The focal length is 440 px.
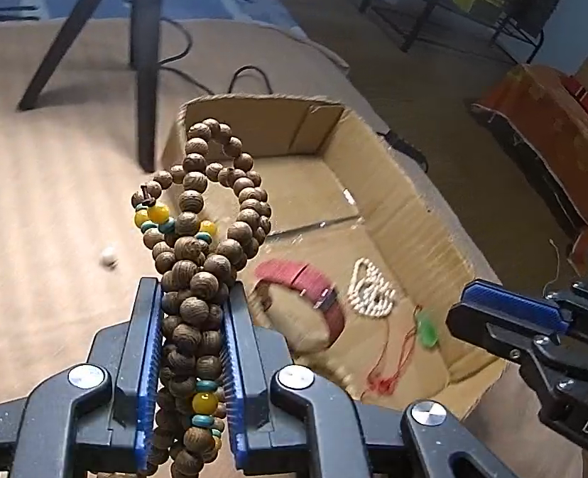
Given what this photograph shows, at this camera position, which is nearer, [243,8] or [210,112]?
[210,112]

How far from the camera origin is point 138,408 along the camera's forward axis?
2.89 inches

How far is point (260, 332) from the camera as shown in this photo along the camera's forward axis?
101 mm

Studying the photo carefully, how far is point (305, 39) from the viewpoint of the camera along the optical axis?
1.929 ft

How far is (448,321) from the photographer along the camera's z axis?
20.0 centimetres

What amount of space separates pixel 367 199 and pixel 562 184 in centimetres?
145.0

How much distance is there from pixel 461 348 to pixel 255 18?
0.525 meters

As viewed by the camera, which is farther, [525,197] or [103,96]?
[525,197]

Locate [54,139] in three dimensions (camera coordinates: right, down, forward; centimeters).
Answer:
(-18.3, -7.5, 29.5)

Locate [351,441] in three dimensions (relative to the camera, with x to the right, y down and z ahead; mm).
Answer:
(12, 35, 70)

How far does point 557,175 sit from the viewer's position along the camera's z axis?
144.9 cm

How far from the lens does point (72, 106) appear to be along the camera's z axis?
32.4cm

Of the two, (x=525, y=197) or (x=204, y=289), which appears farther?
(x=525, y=197)

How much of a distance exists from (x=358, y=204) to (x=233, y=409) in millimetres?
320

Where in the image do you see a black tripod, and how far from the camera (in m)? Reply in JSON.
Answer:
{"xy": [143, 18], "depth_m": 0.261}

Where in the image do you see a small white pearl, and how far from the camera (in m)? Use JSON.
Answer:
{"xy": [108, 258], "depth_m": 0.260}

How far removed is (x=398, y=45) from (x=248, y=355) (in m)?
1.921

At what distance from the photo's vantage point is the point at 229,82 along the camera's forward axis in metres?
0.433

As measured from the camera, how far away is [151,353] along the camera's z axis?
88mm
